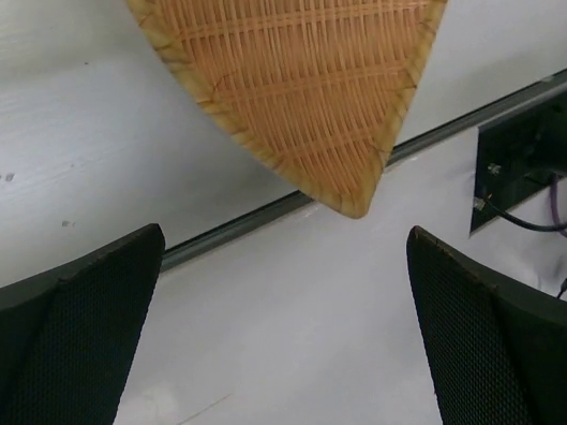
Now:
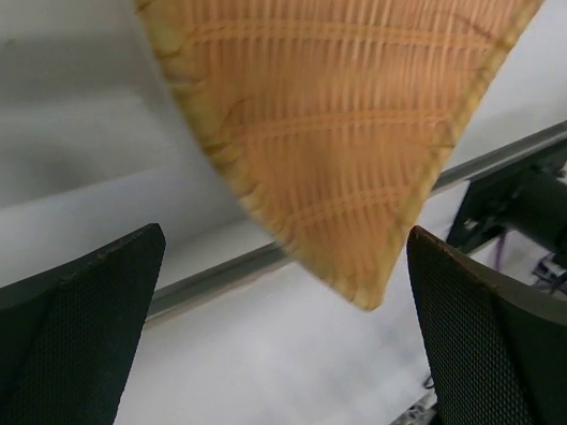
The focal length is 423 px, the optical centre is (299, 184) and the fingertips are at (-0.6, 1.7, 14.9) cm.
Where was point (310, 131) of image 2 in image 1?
[289, 92]
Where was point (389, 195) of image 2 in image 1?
[367, 133]
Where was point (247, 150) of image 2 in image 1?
[236, 107]
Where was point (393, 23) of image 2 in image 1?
[340, 3]
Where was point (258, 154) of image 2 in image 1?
[247, 109]
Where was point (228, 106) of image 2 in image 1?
[216, 79]
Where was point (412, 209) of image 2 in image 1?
[387, 140]
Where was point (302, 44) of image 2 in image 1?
[268, 32]
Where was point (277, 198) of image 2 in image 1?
[266, 139]
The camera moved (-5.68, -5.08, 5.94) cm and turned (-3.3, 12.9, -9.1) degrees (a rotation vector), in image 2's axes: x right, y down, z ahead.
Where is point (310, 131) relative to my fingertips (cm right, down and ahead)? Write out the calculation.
Same point in image 1: (289, 92)
Lens distortion: small
Without the rotation = (289, 92) rotated by (3.3, -12.9, 9.1) degrees = (209, 55)
Disparity in x = 209 - 310 = -101 px
Pixels from centre = 209 - 299 = -90 px
Depth = (focal length · move right - pixels from centre · move ahead) / disparity = (423 · (-5.68) - (-90) · 5.94) / (-101) = (-2402.64 - (-534.6)) / (-101) = -1868.04 / (-101) = 18.5 cm
Right of the camera = (x - centre x) · depth / focal length = (310 - 299) · 18.5 / 423 = 0.5 cm
Down from the camera = (y - centre y) · depth / focal length = (131 - 184) · 18.5 / 423 = -2.3 cm
Offset = (right, down, depth) - fingertips = (0.5, -2.3, 18.5) - (-0.6, 1.7, 14.9) = (1.1, -4.0, 3.6) cm
If I closed now, would that point be between the fingertips? no
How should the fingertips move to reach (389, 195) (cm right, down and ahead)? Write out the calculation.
Same point in image 1: (367, 133)
Lens distortion: small
Without the rotation = (367, 133) rotated by (3.3, -12.9, 9.1) degrees = (281, 113)
Disparity in x = 281 - 389 = -108 px
Pixels from centre = 281 - 299 = -18 px
Depth = (focal length · move right - pixels from centre · move ahead) / disparity = (423 · (-5.68) - (-18) · 5.94) / (-108) = (-2402.64 - (-106.92)) / (-108) = -2295.72 / (-108) = 21.3 cm
Right of the camera = (x - centre x) · depth / focal length = (389 - 299) · 21.3 / 423 = 4.5 cm
Down from the camera = (y - centre y) · depth / focal length = (195 - 184) · 21.3 / 423 = 0.6 cm
Offset = (right, down, depth) - fingertips = (4.5, 0.6, 21.3) - (-0.6, 1.7, 14.9) = (5.1, -1.1, 6.4) cm
If I closed now, would that point be between the fingertips? no
